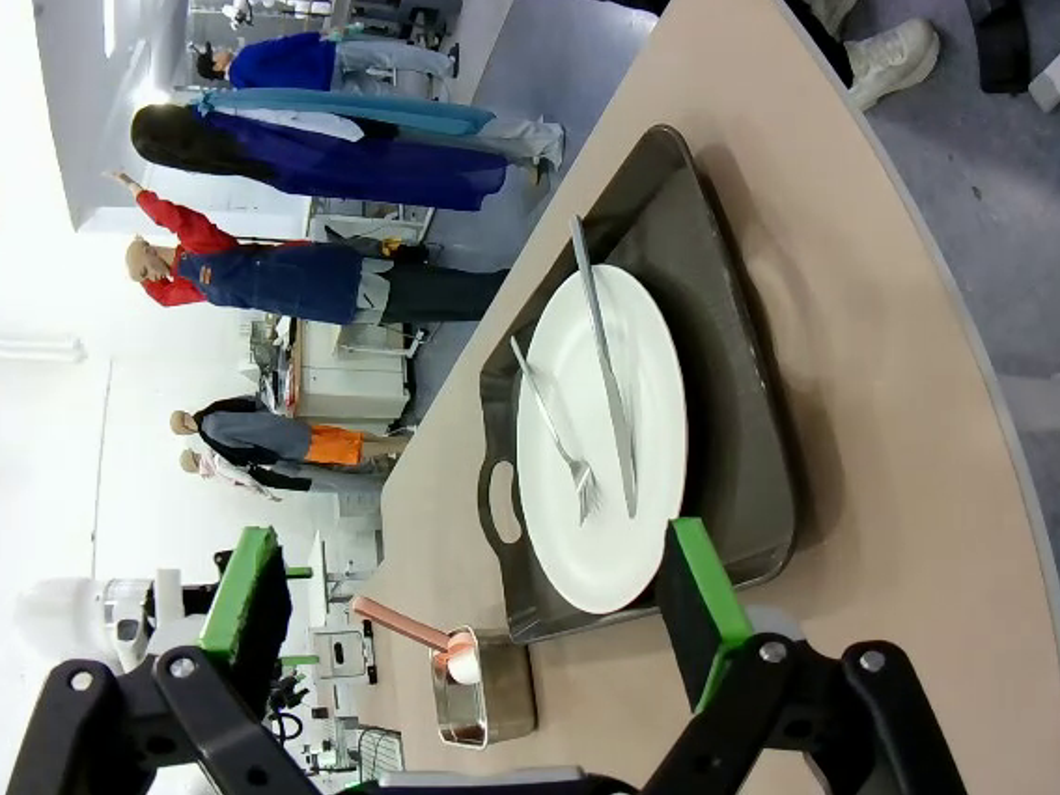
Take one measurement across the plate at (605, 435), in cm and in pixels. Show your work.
Real size: about 25.1 cm
Opposite edges: (600, 265), (600, 614)
Size in the image = 614 - 265 = 349 px
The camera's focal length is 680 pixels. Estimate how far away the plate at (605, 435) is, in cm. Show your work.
Depth = focal length * real size / size in the image = 680 * 25.1 / 349 = 48.9 cm
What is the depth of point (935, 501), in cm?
24.2
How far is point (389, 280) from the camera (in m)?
2.602
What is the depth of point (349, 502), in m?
5.155
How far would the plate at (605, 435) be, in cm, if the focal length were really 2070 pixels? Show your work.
Depth = focal length * real size / size in the image = 2070 * 25.1 / 349 = 148.9 cm
